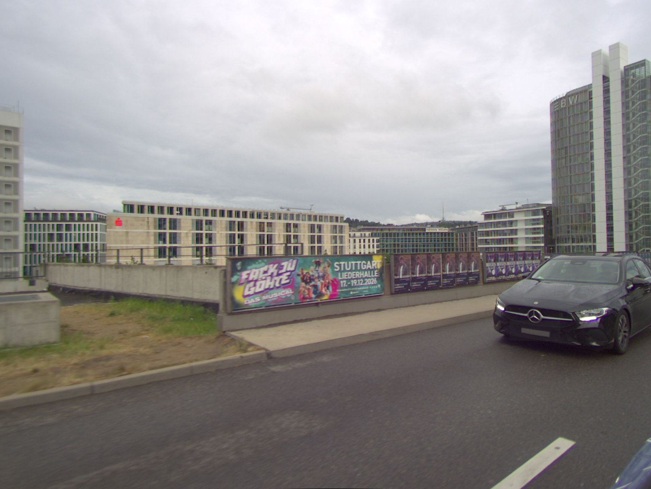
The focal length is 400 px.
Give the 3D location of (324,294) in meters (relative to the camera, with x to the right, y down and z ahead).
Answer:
(-0.03, 0.93, 7.80)

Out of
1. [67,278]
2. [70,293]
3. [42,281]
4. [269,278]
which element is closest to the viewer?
[269,278]

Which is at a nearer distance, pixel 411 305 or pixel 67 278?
pixel 411 305

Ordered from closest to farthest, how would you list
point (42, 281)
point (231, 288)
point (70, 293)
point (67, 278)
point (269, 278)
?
point (231, 288)
point (269, 278)
point (70, 293)
point (67, 278)
point (42, 281)

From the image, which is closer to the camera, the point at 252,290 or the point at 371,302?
the point at 252,290

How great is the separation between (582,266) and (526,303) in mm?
2488

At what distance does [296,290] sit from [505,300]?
360cm

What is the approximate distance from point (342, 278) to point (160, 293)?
5504 millimetres

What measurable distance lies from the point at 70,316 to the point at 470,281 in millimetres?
9850

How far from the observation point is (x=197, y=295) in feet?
32.0

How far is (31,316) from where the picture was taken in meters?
6.61

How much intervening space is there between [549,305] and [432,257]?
4289 mm

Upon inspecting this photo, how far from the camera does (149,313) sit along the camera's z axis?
904cm

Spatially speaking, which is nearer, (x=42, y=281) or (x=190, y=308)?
(x=190, y=308)

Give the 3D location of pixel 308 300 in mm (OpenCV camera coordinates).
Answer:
(-320, 1028, 7700)

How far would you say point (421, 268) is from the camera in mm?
9689

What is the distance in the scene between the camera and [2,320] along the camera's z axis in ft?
20.9

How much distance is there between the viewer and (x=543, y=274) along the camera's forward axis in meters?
7.25

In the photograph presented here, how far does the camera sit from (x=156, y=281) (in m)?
11.1

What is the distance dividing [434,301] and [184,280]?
20.6ft

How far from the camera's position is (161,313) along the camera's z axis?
29.8 ft

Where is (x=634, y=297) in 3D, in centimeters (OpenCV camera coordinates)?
(448, 74, 576)

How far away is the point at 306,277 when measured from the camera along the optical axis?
24.9 ft
